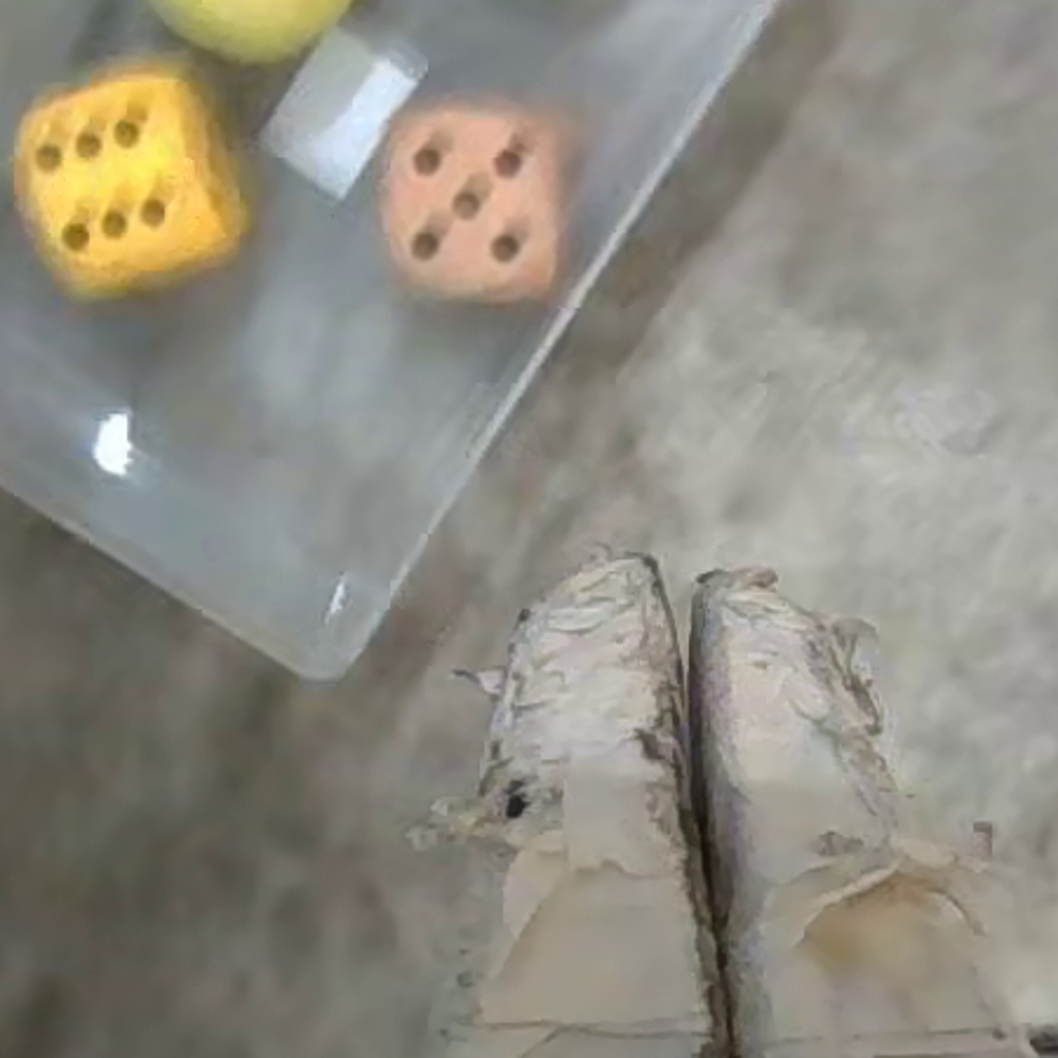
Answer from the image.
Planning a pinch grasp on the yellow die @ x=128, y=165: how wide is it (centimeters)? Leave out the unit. 6
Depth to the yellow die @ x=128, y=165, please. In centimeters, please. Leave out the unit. 41
